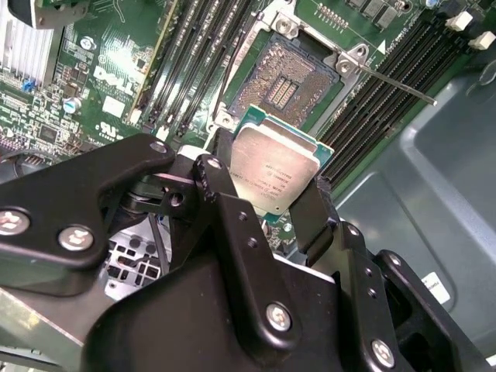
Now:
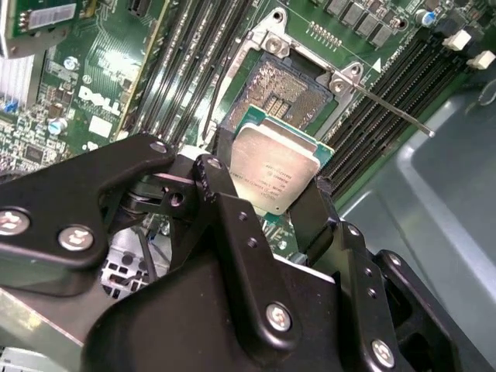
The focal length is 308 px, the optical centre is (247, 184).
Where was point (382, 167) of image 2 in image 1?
[385, 148]
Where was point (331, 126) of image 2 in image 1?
[336, 108]
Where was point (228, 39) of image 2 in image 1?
[239, 19]
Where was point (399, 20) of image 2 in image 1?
[404, 2]
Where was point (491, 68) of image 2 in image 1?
[492, 49]
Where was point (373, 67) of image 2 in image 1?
[378, 48]
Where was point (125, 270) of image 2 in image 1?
[132, 253]
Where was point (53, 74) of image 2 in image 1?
[69, 53]
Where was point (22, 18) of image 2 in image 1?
out of view
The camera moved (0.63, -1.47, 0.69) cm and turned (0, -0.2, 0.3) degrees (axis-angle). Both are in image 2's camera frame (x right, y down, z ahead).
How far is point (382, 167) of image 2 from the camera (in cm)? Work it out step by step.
In image 1: (385, 148)
Lens distortion: small
Corrected for the turn = (385, 148) rotated by (0, 0.2, -0.3) degrees = (386, 147)
Disparity in y = 147 − 167 = -20 px
Pixels from centre = 147 − 184 = -37 px
Depth = (focal length × move down − pixels from centre × move ahead) ÷ disparity = (308 × (-1.47) − (-37) × 0.69) ÷ (-20) = (-452.76 − (-25.53)) ÷ (-20) = -427.23 ÷ (-20) = 21.4 cm
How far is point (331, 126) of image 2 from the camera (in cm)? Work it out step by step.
In image 1: (336, 108)
Lens distortion: small
Corrected for the turn = (336, 108) rotated by (0, 0.2, -0.3) degrees = (337, 107)
Disparity in y = 107 − 126 = -19 px
Pixels from centre = 107 − 184 = -77 px
Depth = (focal length × move down − pixels from centre × move ahead) ÷ disparity = (308 × (-1.47) − (-77) × 0.69) ÷ (-19) = (-452.76 − (-53.13)) ÷ (-19) = -399.63 ÷ (-19) = 21.0 cm
